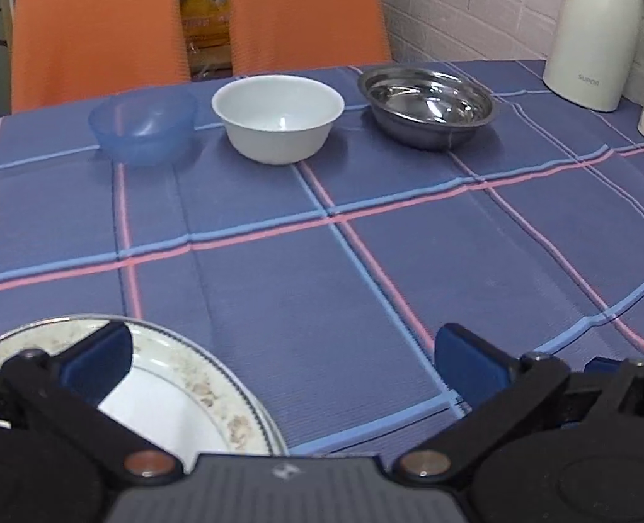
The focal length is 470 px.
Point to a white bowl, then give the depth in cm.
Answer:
(279, 116), 43.6 cm

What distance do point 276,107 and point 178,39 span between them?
510mm

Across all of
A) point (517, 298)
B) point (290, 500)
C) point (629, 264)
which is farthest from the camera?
point (629, 264)

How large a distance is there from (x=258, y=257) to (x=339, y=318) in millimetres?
72

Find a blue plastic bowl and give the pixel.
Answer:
[143, 125]

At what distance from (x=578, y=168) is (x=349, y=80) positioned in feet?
0.96

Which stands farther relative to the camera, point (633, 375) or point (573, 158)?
point (573, 158)

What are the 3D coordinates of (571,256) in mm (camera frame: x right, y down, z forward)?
(200, 0, 340)

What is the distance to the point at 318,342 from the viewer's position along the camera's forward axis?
26.9 cm

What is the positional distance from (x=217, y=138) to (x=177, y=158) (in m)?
0.05

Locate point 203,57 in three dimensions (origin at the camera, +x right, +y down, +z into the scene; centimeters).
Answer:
(-30.6, -53.1, 111.7)

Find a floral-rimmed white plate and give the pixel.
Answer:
[181, 399]

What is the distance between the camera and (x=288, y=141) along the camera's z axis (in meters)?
0.36

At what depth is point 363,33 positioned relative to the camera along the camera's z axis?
3.225 feet

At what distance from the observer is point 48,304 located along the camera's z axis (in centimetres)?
26.4

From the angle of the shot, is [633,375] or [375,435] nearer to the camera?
[633,375]

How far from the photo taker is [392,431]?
0.23 m

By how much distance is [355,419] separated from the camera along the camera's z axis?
0.23 m

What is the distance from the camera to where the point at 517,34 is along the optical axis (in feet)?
2.61

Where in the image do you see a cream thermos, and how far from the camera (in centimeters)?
[603,21], 49.4 centimeters

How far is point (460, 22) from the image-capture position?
937 millimetres

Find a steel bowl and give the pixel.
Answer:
[427,106]
